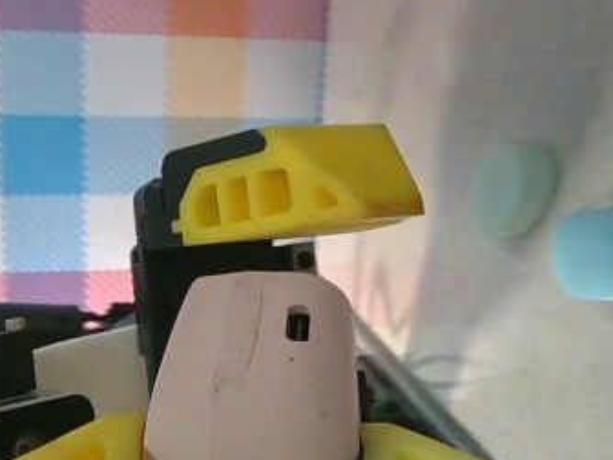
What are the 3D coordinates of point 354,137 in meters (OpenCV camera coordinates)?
(0.011, -0.022, 0.168)

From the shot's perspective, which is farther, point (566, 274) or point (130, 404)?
point (566, 274)

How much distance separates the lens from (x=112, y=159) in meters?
0.767

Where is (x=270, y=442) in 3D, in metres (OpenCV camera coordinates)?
(-0.004, 0.024, 0.083)

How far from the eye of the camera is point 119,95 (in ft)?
2.466

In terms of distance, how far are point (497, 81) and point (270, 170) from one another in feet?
1.028

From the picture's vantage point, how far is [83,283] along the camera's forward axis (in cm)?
79.3

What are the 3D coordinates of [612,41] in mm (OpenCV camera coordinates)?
(145, -90, 349)

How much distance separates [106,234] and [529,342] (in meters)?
0.507

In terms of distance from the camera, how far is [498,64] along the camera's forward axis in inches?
17.32

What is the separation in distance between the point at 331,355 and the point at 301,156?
0.073 metres

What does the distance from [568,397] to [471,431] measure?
0.111 m

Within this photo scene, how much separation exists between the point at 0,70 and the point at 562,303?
1.931 ft

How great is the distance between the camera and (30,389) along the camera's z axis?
18.5 centimetres

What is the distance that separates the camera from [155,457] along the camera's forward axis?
82 millimetres

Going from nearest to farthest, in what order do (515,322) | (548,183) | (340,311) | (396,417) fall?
(340,311), (548,183), (515,322), (396,417)

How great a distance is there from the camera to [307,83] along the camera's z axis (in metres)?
0.809

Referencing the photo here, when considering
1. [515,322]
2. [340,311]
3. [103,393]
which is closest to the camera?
[340,311]

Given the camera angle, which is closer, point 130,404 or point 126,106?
point 130,404

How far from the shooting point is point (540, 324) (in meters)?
0.412

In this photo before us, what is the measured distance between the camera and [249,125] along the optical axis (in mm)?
802

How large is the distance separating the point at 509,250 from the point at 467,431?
13.4cm

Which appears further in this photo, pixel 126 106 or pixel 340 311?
pixel 126 106
